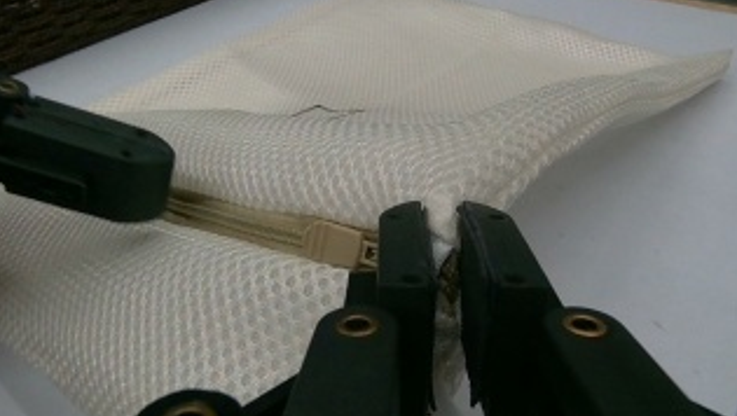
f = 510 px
Seen from the camera, the point at (455,188) lies at a depth of 124 millimeters.
Seen from the camera, the point at (141,50) lies at a depth of 391 millimeters.
Seen from the camera, the point at (94,19) lies at a depth of 397 millimeters.
Seen from the camera, the point at (682,146) lies at a depth of 256 millimeters.
Seen from the camera, the point at (19,220) lies at a depth of 201 millimeters.
Seen from the camera, the point at (286,230) lies at a depth of 147 millimeters.
